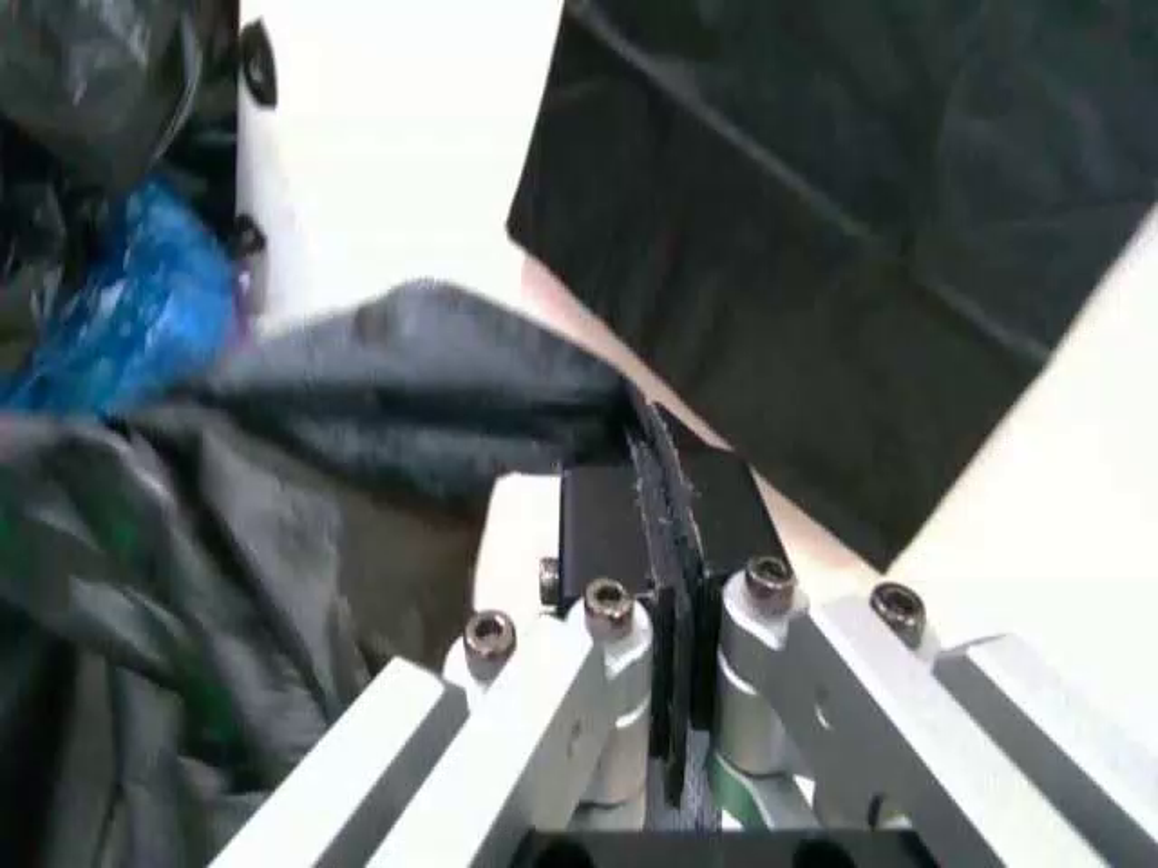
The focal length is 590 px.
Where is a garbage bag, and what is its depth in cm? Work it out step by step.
Position in the image: (845, 212)
Edges: (565, 283), (1095, 283)
Size in pixels = 1095 − 565 = 530 px
Physical size ≈ 28.5 cm
Distance from the camera = focal length × physical size ÷ size in pixels = 590 × 28.5 ÷ 530 = 31.7 cm
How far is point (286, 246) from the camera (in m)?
0.667
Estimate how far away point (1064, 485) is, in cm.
28.9
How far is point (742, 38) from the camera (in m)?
0.312
